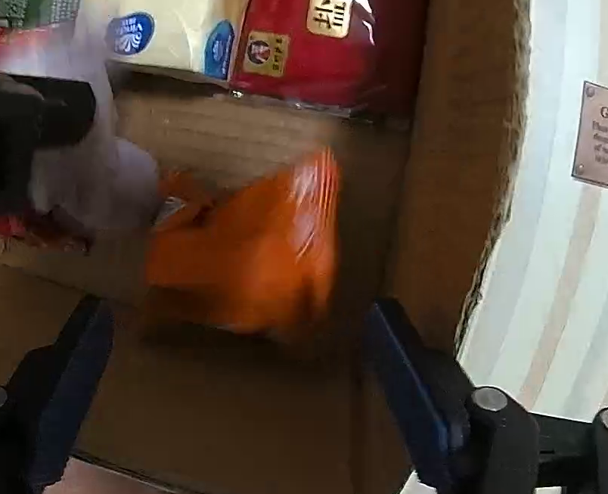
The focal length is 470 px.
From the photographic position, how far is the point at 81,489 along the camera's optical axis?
0.265 metres

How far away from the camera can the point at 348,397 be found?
0.622ft

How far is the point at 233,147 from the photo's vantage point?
19.7 centimetres

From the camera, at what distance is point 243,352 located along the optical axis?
8.20 inches

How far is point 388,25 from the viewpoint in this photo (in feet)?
0.548

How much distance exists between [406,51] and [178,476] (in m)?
0.174

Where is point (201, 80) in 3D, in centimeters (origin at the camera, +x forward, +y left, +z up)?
(16.4, 3.8, 6.2)

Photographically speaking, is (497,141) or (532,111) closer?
(497,141)

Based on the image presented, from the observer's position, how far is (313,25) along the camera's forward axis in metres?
0.166

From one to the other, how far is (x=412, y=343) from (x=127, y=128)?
16.3 cm

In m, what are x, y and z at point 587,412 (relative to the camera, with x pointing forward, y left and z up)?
(0.223, -0.167, -0.101)

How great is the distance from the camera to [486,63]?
0.327 ft

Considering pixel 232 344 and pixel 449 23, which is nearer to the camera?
pixel 449 23

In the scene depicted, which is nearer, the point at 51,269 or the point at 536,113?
the point at 536,113

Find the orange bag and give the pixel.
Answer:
(242, 253)

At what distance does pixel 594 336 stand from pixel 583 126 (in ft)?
0.357

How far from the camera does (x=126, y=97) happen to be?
0.196 metres

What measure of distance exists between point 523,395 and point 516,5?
0.205 m
